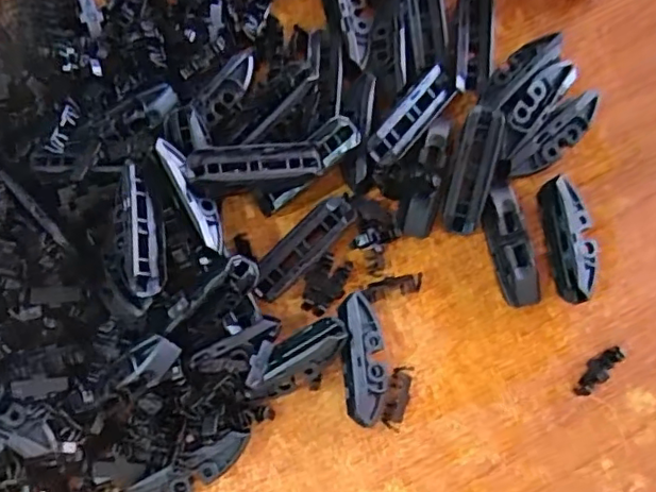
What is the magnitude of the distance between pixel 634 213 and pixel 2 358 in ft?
1.198

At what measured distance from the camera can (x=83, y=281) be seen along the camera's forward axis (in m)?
0.335

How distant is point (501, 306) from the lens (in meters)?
0.360

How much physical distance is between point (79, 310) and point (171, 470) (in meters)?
0.097

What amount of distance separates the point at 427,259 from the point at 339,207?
0.198 feet

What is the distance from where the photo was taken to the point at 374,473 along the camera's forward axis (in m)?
0.345

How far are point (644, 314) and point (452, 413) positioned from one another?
126mm

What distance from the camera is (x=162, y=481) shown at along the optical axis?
32.3 cm

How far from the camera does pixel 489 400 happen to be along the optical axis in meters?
0.350

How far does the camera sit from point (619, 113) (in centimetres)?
38.5

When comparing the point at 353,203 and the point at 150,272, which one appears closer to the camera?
the point at 150,272

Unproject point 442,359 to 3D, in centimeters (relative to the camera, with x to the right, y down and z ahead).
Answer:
(6.5, 6.5, 35.6)

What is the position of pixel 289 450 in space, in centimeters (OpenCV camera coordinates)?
(-2.1, 11.4, 34.9)

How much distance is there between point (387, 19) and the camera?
15.21 inches

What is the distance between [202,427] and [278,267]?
0.096m

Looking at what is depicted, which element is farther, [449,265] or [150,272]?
[449,265]

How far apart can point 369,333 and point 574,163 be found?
163 mm

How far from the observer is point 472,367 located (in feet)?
1.164

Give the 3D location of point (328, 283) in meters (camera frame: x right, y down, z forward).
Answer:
(0.000, 0.022, 0.362)

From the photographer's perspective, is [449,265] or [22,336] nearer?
[22,336]

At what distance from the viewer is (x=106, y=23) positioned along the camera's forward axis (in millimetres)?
396
